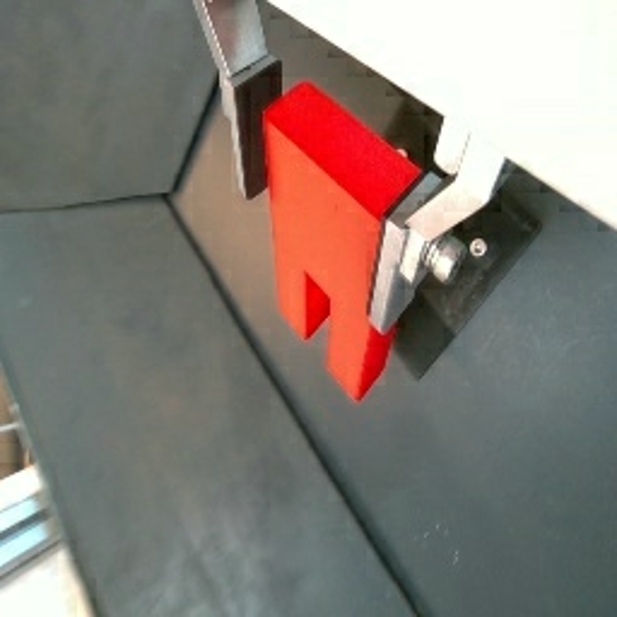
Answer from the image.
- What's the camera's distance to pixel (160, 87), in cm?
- Roughly 37.6 cm.
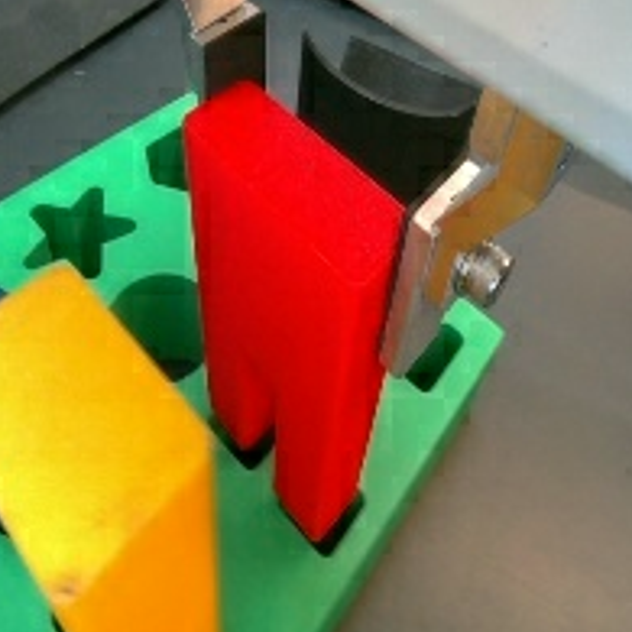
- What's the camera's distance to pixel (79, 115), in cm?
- Roughly 39.8 cm.
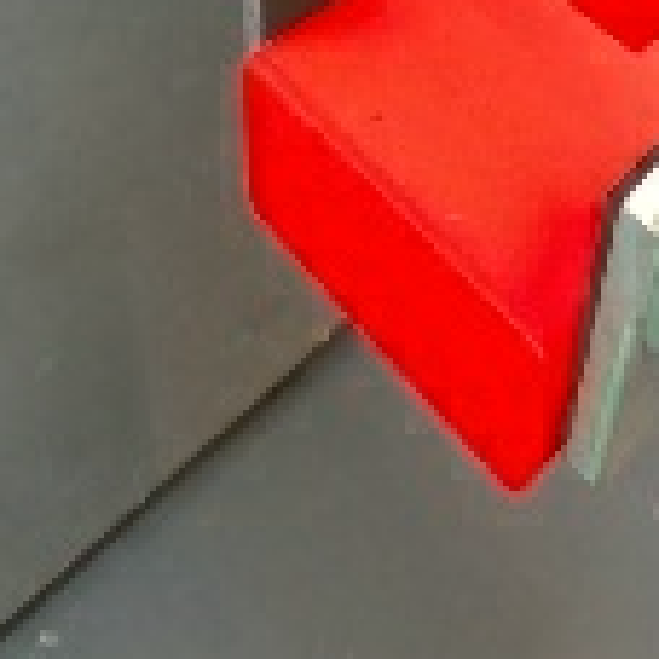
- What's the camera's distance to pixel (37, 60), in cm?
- Roughly 32.6 cm.
